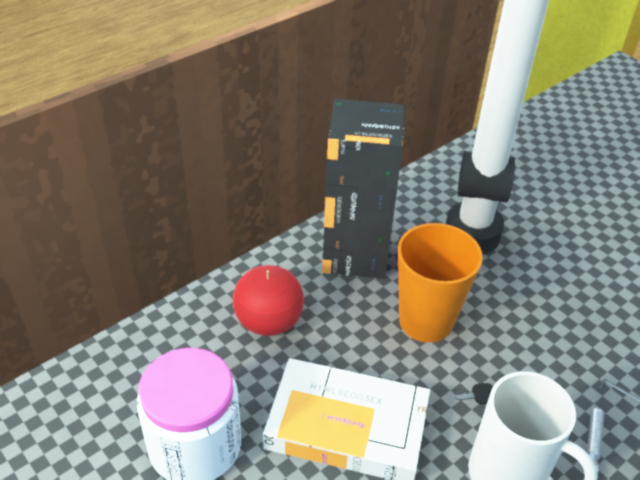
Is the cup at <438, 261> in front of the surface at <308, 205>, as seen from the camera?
yes
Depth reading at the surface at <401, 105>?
81.6 centimetres
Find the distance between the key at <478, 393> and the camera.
79.1 centimetres
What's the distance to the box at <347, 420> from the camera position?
73.5 centimetres
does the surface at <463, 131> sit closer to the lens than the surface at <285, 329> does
no
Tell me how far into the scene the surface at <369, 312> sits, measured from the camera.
86.8 centimetres
